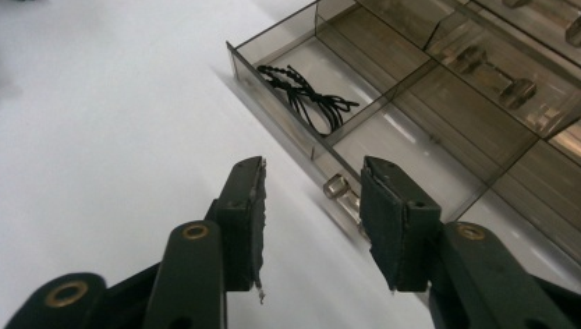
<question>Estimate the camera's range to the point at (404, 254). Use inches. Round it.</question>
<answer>The camera is 3 inches from the point at (404, 254).</answer>
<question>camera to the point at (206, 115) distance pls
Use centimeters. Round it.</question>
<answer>Approximately 19 centimeters.</answer>
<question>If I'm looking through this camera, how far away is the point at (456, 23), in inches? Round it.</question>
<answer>The depth is 5 inches.</answer>
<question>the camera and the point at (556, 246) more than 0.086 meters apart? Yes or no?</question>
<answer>Yes.</answer>
